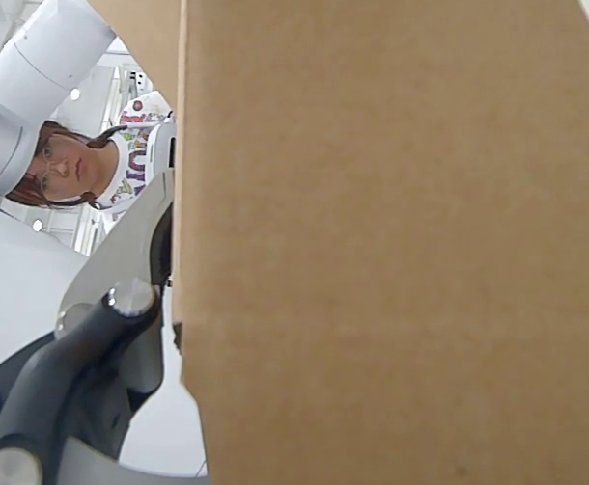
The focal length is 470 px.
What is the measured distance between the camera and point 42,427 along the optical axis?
2.41 inches

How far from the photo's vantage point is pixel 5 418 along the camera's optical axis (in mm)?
62

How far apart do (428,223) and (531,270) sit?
17mm

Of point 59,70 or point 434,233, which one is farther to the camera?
point 59,70

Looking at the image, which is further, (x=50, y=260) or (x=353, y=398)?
(x=50, y=260)

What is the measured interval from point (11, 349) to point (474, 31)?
422mm

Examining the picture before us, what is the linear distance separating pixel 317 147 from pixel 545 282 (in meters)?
0.038

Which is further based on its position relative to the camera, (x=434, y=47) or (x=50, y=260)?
(x=50, y=260)

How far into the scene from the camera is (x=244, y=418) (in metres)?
0.060

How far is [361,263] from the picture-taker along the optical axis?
0.067 meters

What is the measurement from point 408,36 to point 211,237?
0.053 metres

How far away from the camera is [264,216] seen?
0.066 m

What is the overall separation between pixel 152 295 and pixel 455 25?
3.01 inches

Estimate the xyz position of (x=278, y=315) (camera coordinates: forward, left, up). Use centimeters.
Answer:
(6.4, 0.3, -1.0)

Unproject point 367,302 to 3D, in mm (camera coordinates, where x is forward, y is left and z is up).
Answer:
(66, -9, -8)

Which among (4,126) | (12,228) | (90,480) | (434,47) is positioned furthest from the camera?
(4,126)

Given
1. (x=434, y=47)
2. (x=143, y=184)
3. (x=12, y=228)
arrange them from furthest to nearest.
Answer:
(x=143, y=184) → (x=12, y=228) → (x=434, y=47)

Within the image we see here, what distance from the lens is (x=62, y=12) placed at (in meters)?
0.405

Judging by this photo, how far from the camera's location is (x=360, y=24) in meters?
0.083

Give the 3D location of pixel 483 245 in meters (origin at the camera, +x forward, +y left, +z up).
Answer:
(0.073, -0.027, 0.000)

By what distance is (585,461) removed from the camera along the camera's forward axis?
6.8 cm

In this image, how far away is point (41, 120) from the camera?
1.597 ft
